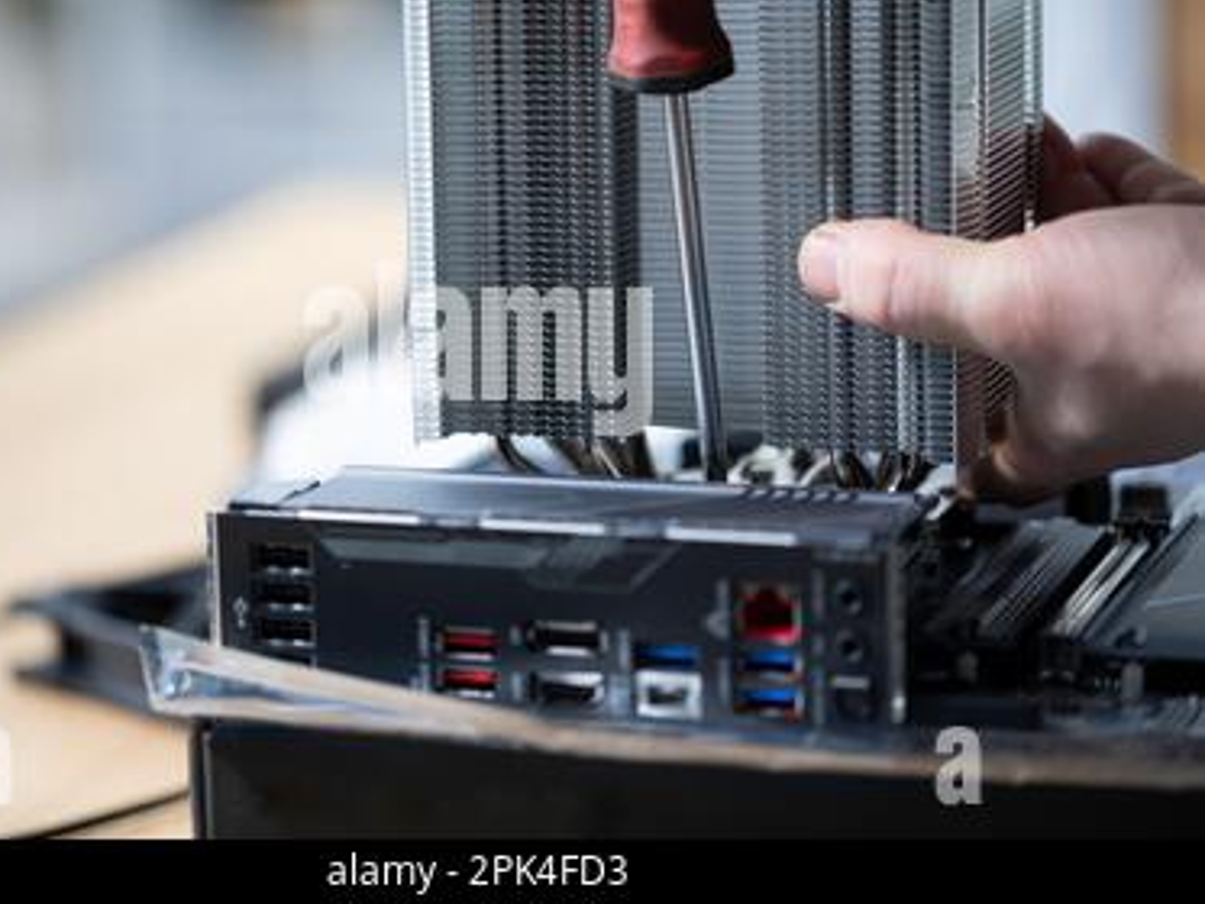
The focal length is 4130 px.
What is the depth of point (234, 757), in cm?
95.4
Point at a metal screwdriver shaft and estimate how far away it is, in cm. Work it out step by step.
Location: (696, 288)
Edges: (676, 95), (715, 479)
Apparent size = sqrt((715 - 676)^2 + (479 - 95)^2) = 386 px
True size: about 9.1 cm
Depth = focal length * true size / apparent size = 4130 * 9.1 / 386 = 97.4 cm
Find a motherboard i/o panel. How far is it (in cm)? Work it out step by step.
Location: (583, 595)
Edges: (221, 569), (899, 615)
Apparent size = sqrt((899 - 221)^2 + (615 - 569)^2) = 680 px
True size: about 15.2 cm
Depth = focal length * true size / apparent size = 4130 * 15.2 / 680 = 92.3 cm
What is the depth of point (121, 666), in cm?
122.6
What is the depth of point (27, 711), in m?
1.232
